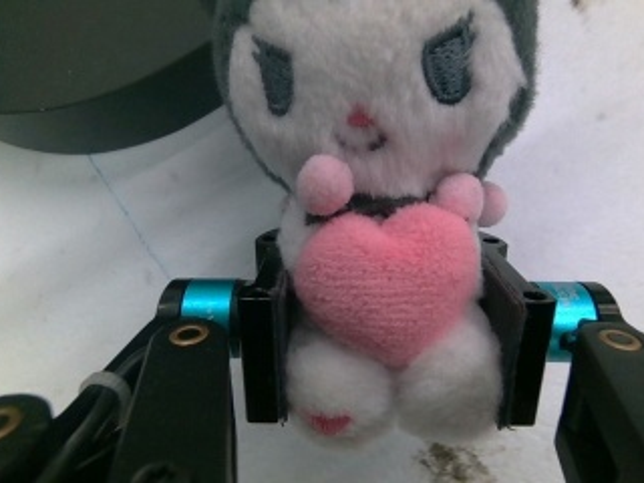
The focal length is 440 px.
Please tell me the depth of point (327, 272) as seen from the camera. Report lengths in millimetres.

62

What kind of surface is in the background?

It is a white surface with a few dark marks on it.

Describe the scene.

A black gripper with bright blue parts holds a plush toy between its two jaws. The toy has a white face with a grey hood and a pink heart on its front. Behind it are a white surface and part of a dark rounded object at the upper left.

Of point (274, 439) and the plush toy at pixel (379, 172), which sits deeper in the scene?

point (274, 439)

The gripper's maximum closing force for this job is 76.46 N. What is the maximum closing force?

The maximum closing force is 76.46 N.

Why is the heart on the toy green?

The heart on the toy is pink, not green.

